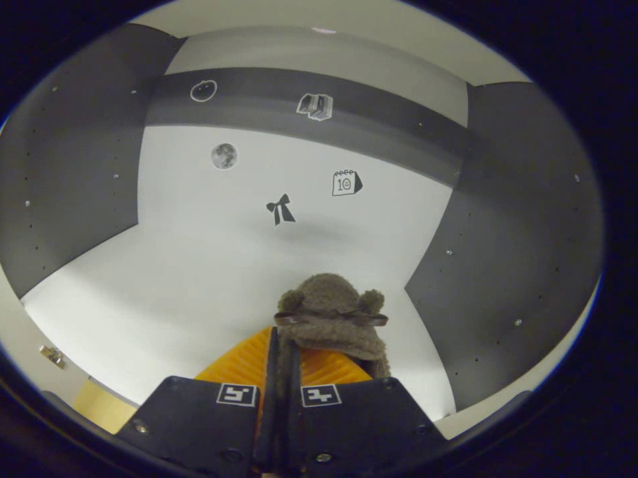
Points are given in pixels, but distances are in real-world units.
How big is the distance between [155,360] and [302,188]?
0.277 meters

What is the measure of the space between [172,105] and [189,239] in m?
0.257

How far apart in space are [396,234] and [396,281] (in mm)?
97

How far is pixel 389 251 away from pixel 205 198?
288mm

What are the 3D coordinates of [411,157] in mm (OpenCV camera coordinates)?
(131, -126, 254)

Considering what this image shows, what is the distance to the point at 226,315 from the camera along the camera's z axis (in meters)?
0.195

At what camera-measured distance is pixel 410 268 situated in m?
0.324

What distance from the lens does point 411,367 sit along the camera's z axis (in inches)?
7.14

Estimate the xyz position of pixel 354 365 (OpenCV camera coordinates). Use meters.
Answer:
(0.022, 0.075, 0.093)

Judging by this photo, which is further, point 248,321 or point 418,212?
point 418,212

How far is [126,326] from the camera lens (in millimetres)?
122

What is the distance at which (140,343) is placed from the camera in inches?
4.58

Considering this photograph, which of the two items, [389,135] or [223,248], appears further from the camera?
[223,248]

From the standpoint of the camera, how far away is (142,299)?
6.40 inches

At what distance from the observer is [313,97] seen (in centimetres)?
21.9

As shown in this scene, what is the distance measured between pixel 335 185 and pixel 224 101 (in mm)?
207

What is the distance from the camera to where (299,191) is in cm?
27.5

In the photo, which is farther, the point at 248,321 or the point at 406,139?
the point at 406,139

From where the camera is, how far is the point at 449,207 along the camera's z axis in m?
0.272

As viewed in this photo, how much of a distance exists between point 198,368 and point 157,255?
0.197 meters

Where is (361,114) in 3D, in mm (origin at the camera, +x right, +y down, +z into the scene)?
(63, -183, 230)
